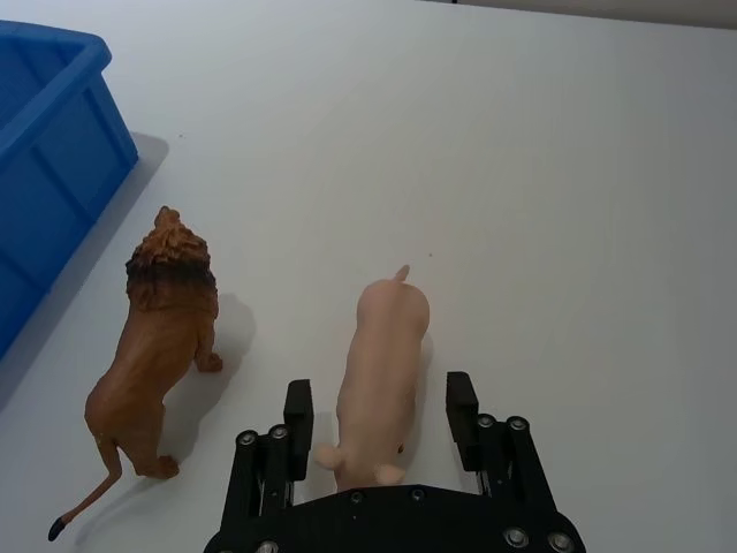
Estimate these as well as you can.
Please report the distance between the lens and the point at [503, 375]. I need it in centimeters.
21 cm
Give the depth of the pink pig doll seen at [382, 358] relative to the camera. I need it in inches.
7 in
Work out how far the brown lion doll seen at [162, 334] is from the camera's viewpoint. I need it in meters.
0.16 m
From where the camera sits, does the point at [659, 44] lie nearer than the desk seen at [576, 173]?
No
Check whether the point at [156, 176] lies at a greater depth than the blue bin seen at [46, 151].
Yes
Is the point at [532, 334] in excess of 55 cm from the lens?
No
